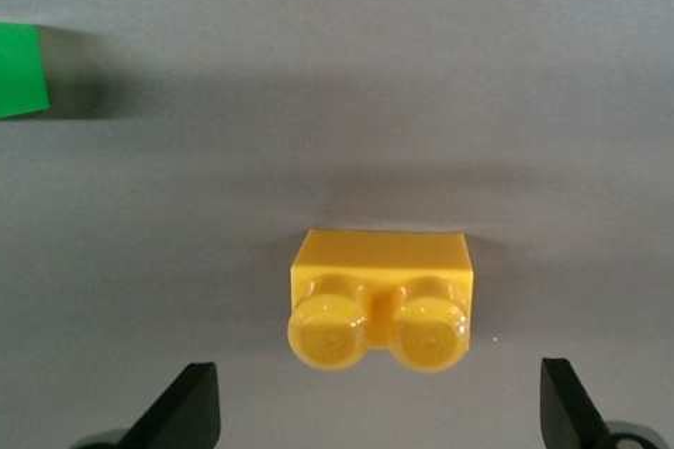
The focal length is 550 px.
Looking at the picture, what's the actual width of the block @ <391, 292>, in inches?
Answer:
About 2.4 in
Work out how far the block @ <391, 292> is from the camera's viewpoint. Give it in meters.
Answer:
About 0.192 m
